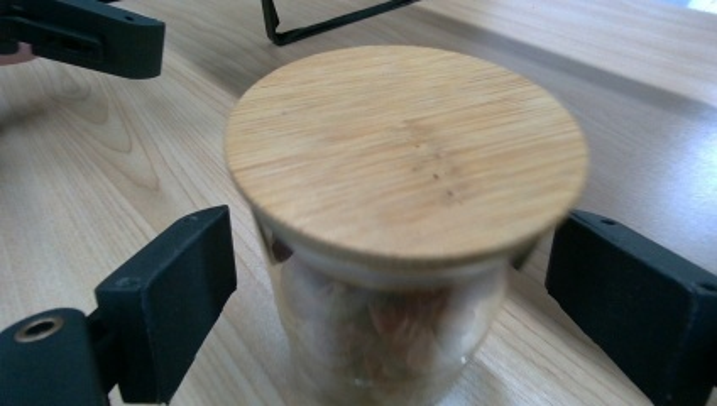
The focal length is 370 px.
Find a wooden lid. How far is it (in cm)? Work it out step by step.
Pixel: (406, 156)
Edges: (227, 157), (585, 157)
Size in the image = 585 - 227 = 358 px
Physical size: about 6.2 cm
Distance from the camera = focal length * physical size / size in the image = 370 * 6.2 / 358 = 6.4 cm
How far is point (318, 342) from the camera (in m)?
0.087
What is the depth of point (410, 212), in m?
0.055
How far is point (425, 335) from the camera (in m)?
0.075
